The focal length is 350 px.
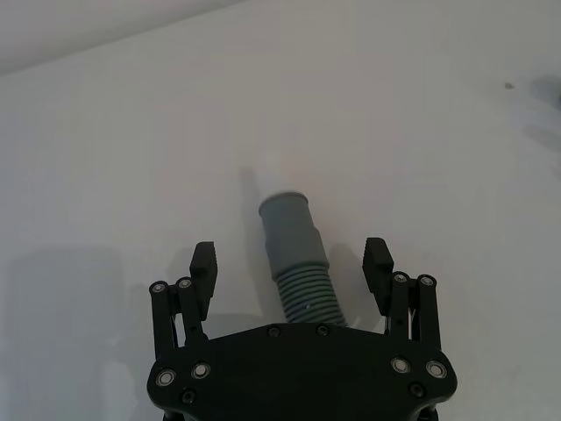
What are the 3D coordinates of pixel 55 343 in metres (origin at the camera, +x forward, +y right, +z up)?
(0.169, -0.111, -0.065)

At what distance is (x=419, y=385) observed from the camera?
9.4 cm

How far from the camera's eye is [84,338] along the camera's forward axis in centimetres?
17.1

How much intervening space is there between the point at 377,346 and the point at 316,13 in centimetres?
29.3

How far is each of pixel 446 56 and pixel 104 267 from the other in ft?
0.912

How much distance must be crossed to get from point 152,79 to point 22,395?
218mm

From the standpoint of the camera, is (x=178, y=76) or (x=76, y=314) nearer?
(x=76, y=314)

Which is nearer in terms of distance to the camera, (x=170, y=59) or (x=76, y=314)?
(x=76, y=314)

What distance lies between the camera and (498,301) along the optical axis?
6.57 inches

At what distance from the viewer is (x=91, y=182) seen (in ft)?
0.714

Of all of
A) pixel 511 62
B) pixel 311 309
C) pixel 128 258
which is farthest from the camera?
pixel 511 62

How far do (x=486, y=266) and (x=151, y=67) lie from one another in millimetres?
271

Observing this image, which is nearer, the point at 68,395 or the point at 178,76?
the point at 68,395

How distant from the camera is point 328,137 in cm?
22.8

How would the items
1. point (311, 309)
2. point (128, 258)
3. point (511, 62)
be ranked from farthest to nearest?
point (511, 62) → point (128, 258) → point (311, 309)

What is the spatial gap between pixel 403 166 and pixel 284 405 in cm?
16.3

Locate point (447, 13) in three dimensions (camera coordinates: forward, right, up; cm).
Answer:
(28.8, 14.2, 16.7)

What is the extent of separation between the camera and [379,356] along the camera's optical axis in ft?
0.330

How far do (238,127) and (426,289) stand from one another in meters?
0.162

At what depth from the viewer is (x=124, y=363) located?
0.539 ft

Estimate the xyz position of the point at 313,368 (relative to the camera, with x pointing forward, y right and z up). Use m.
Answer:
(0.097, 0.010, -0.044)

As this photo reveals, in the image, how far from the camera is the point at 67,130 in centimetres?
23.9

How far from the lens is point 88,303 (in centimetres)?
18.0
